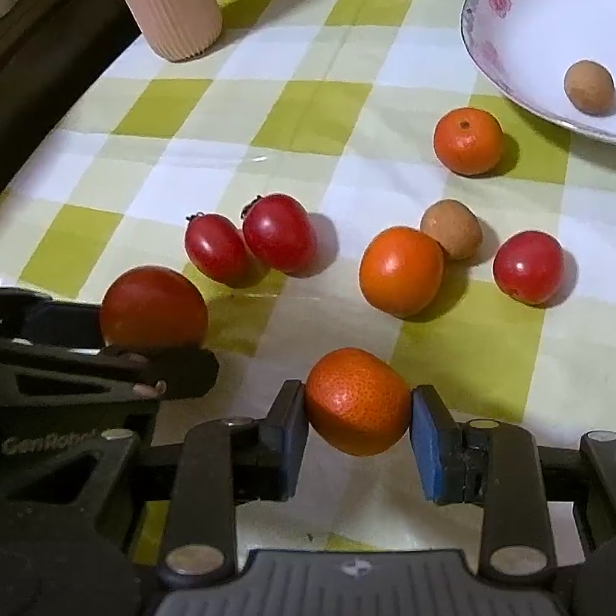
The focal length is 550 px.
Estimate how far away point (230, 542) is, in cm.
6.0
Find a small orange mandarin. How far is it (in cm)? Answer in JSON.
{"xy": [356, 401], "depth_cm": 13.5}
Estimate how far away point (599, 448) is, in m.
0.084
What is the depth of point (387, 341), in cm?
22.3
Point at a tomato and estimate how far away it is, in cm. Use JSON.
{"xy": [153, 307], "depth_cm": 19.8}
